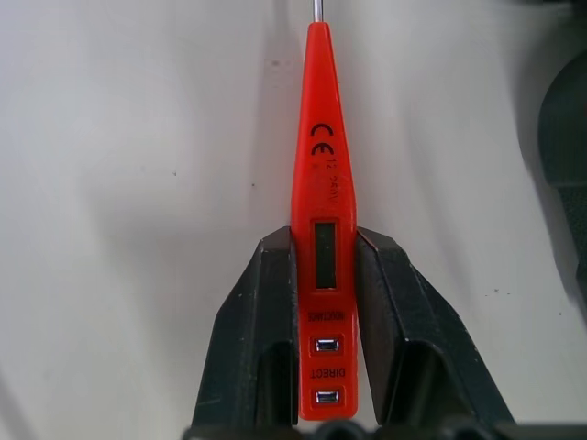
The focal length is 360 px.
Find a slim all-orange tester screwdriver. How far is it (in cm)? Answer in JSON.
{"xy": [322, 183], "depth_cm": 8.9}
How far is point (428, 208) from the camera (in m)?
0.10
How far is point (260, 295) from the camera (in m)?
0.07
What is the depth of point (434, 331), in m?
0.06
